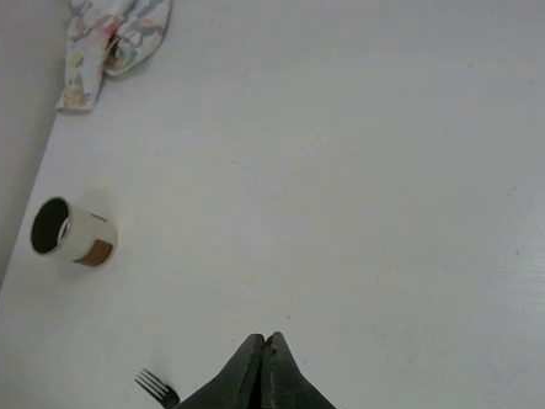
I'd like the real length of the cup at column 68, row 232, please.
~0.101 m.
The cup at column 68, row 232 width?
~0.068 m.
